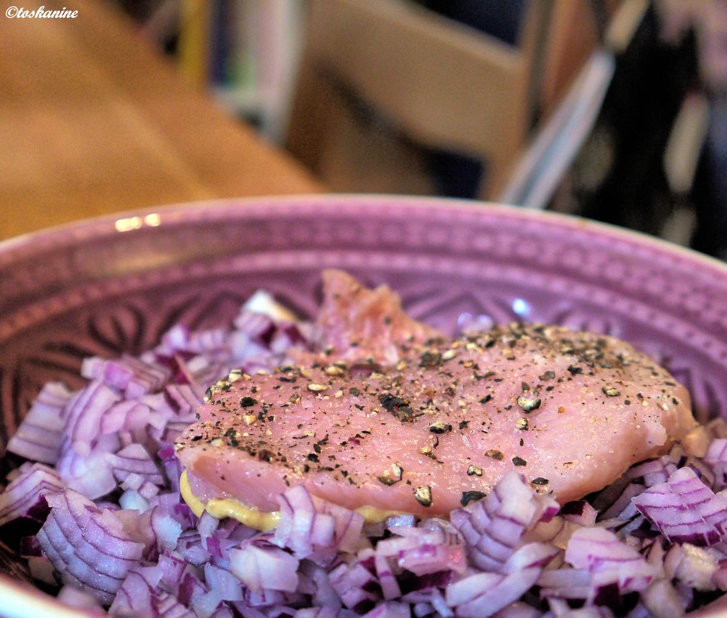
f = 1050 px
Input: What is the distance between the camera and the raw pork cutlet at [431, 414] (centimeters)? Number only.
Output: 22.0
Input: what length is the raw pork cutlet at [431, 414]
I need it in centimeters. Number only.
Output: 10.6
Input: How long is the chopped red onion at [42, 426], as best you can tell (centimeters)? Number only.
Output: 1.9
